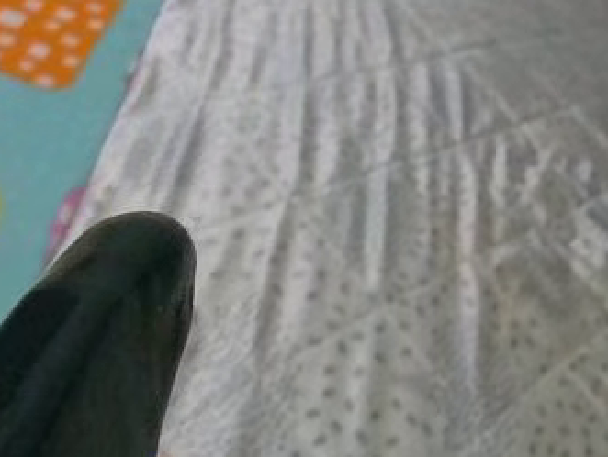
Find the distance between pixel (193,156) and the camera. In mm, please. 487 mm.
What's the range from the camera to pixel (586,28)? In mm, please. 896 mm.
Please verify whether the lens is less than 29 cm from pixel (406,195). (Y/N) N.
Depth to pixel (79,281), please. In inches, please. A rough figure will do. 3 in.
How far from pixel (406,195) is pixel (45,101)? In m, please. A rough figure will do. 0.25 m.
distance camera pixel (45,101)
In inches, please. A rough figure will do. 18 in.
